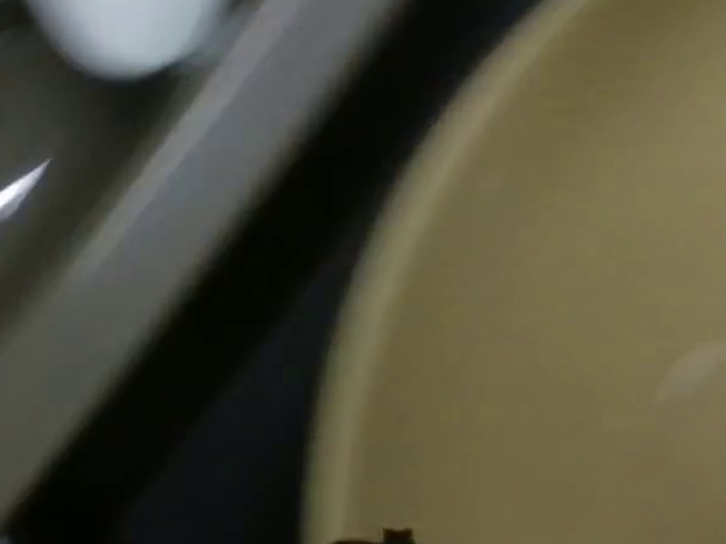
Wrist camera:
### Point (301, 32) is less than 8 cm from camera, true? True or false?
false

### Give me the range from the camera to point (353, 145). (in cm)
approximately 22.5 cm

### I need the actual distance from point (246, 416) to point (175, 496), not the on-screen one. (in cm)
approximately 2.2 cm

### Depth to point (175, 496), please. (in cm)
approximately 22.0 cm

